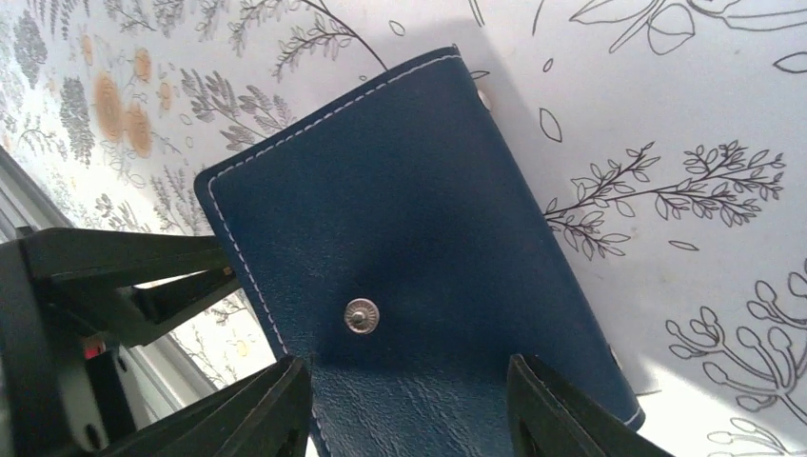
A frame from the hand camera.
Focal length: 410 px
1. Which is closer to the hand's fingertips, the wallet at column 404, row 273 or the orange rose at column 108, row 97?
wallet
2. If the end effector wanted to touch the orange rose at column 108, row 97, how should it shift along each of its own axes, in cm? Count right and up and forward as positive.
[-19.4, 3.9, 18.9]
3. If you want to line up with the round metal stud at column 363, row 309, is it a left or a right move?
left
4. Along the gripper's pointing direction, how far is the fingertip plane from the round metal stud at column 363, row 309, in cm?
1.3
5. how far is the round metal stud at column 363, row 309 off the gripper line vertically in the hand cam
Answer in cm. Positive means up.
0.9
